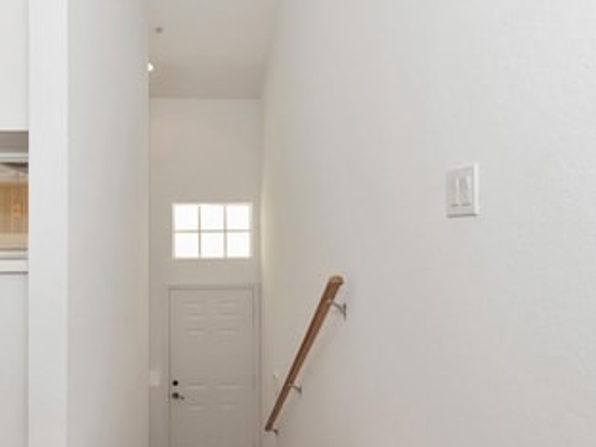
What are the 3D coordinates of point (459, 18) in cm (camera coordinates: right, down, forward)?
(38, -50, 130)

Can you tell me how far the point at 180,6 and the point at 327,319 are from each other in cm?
272

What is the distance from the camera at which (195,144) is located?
17.4ft

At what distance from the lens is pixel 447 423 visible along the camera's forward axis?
138 centimetres

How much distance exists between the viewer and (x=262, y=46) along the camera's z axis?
4525 mm

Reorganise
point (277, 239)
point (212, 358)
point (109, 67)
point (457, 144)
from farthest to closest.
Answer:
point (212, 358), point (277, 239), point (109, 67), point (457, 144)

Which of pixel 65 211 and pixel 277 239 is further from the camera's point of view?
pixel 277 239

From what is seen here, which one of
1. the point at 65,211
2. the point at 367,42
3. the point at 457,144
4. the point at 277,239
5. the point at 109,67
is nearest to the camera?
the point at 457,144

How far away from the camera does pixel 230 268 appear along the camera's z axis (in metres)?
5.40

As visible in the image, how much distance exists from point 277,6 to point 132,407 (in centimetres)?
305

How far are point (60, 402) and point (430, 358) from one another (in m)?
1.15

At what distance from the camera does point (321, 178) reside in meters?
2.73

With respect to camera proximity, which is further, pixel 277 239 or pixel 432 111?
pixel 277 239

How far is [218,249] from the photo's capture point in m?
5.41

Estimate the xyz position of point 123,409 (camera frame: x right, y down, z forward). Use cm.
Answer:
(-96, 100, 276)

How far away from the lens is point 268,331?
15.9ft

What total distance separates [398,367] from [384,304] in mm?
215

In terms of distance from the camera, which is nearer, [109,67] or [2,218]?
[109,67]

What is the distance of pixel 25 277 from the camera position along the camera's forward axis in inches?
64.3

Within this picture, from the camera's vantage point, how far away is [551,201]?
0.99 m

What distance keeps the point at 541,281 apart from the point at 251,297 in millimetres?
4553

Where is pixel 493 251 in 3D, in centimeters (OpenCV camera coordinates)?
(40, 6, 117)

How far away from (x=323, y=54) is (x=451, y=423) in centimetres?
185
